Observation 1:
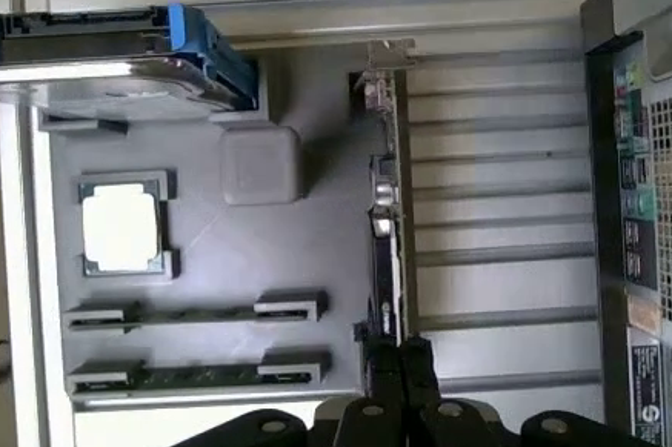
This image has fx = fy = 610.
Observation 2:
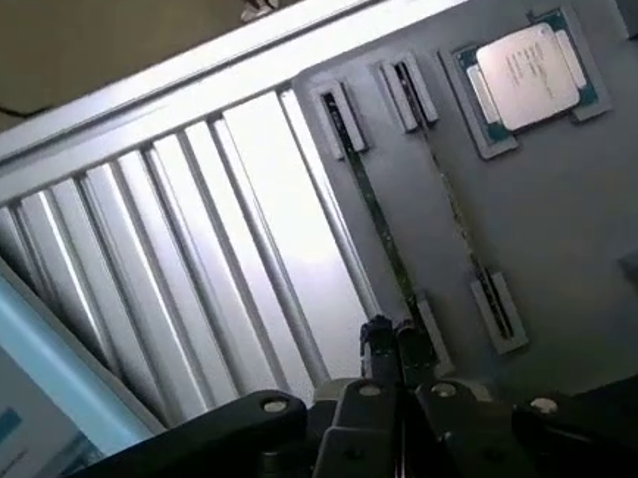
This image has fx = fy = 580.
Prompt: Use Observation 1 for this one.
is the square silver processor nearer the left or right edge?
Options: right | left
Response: left

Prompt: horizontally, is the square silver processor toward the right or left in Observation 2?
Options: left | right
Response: right

